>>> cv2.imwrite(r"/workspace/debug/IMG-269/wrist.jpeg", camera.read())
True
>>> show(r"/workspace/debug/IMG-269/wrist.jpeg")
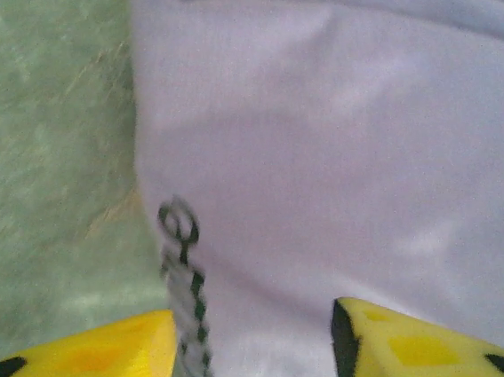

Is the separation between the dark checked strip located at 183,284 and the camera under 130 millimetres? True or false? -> False.
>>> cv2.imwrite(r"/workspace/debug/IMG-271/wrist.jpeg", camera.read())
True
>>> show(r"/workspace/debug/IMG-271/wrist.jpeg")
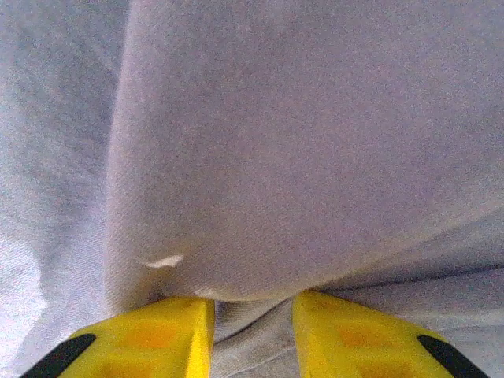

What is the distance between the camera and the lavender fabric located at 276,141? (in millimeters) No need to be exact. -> 72 millimetres.
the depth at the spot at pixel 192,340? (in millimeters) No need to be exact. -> 63 millimetres.
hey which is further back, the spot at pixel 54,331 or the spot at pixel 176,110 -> The spot at pixel 54,331.
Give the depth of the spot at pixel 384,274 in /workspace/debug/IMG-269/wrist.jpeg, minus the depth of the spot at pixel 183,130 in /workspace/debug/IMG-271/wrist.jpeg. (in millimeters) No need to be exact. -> 115 millimetres.
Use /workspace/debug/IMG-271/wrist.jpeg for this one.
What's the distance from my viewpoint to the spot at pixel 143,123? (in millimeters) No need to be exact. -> 72 millimetres.
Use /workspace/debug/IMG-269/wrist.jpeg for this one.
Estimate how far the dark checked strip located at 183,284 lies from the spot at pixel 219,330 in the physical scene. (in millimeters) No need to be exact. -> 29 millimetres.
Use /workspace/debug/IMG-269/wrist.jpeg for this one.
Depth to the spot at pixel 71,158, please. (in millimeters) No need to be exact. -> 135 millimetres.
